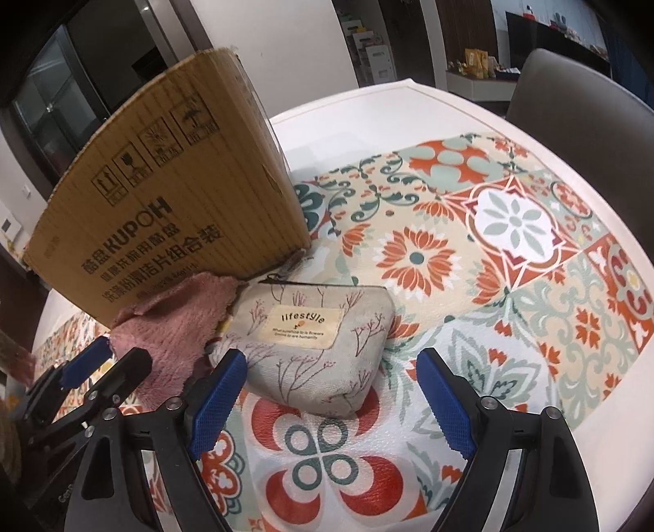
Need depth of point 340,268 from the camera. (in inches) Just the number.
6.9

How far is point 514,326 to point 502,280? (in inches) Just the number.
1.2

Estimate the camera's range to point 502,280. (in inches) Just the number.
5.3

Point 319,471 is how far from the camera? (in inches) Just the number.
4.2

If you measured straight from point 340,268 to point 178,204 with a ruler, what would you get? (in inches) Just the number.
4.5

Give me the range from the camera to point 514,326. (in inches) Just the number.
4.7

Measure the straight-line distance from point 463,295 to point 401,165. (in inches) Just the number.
5.9

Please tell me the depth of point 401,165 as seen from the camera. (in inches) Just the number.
8.8

